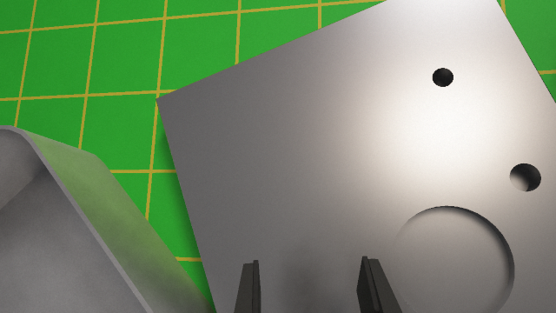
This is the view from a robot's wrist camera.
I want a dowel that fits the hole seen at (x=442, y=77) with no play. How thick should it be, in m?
~0.008 metres.
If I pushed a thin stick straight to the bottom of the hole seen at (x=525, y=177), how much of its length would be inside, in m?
~0.012 metres.
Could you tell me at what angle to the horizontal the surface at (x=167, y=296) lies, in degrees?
~90 deg.
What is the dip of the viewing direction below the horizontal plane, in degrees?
~73 deg.
